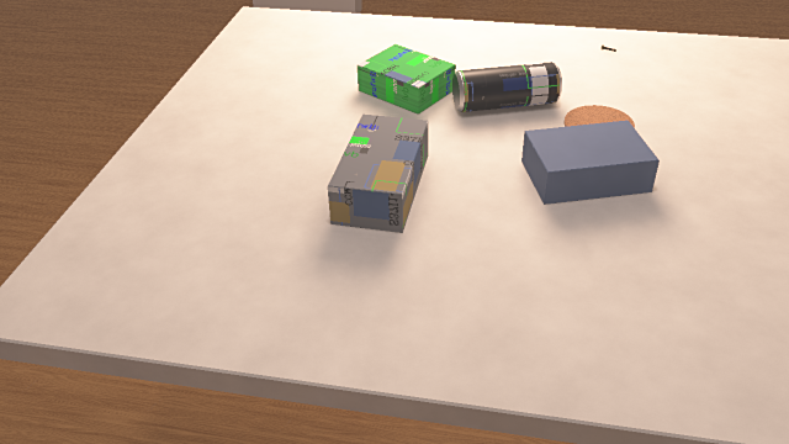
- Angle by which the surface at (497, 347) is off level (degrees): 0°
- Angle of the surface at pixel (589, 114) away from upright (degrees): 90°
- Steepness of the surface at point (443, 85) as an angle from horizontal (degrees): 90°
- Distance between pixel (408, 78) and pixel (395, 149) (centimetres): 18.7 centimetres
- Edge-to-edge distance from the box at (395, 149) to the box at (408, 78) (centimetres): 9.5 centimetres
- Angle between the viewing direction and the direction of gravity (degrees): 52°
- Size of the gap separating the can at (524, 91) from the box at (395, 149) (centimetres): 9.7 centimetres
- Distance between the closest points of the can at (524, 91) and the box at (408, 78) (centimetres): 1.3 centimetres
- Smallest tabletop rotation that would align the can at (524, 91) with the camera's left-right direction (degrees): 9°
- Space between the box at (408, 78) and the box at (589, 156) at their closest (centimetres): 16.3 centimetres
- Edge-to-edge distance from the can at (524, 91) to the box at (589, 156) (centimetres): 10.7 centimetres
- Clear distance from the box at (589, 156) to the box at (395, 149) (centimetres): 11.0 centimetres
